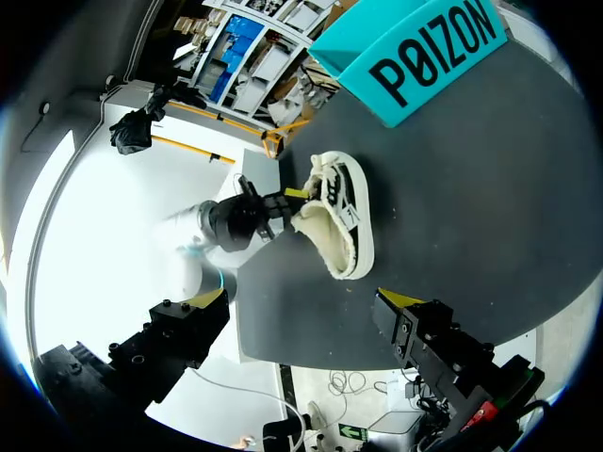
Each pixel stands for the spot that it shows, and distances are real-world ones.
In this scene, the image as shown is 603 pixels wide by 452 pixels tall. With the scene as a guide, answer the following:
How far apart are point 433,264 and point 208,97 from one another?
2.611m

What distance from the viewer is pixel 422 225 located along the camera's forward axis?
0.254 metres

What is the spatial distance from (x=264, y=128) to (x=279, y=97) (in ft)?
1.515

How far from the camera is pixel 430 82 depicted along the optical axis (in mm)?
224

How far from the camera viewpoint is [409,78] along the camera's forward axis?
0.226 metres

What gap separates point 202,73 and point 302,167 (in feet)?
8.181

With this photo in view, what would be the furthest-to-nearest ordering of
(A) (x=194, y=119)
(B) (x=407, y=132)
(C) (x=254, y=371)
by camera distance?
(A) (x=194, y=119)
(C) (x=254, y=371)
(B) (x=407, y=132)

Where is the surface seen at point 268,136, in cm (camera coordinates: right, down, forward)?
(-40.5, -101.6, 212.8)

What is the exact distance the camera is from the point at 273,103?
2173 millimetres

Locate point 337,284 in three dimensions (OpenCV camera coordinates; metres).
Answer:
(0.066, 0.117, 0.363)

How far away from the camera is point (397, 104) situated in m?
0.274

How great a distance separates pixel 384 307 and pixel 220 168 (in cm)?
207.0

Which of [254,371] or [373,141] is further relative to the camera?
[254,371]

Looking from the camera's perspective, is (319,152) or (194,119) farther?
(194,119)

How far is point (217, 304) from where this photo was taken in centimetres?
9.5

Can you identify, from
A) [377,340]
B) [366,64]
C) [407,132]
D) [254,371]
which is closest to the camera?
[366,64]

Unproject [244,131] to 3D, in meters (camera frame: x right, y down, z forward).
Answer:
(-0.700, -1.106, 2.131)

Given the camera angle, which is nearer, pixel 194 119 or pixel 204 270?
pixel 204 270

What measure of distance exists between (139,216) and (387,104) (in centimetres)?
178.8

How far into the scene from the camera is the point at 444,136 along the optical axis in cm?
23.7

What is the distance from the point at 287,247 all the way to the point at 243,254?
9.60 inches

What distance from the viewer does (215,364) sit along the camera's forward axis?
1.176 m

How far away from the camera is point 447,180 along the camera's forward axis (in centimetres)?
23.0
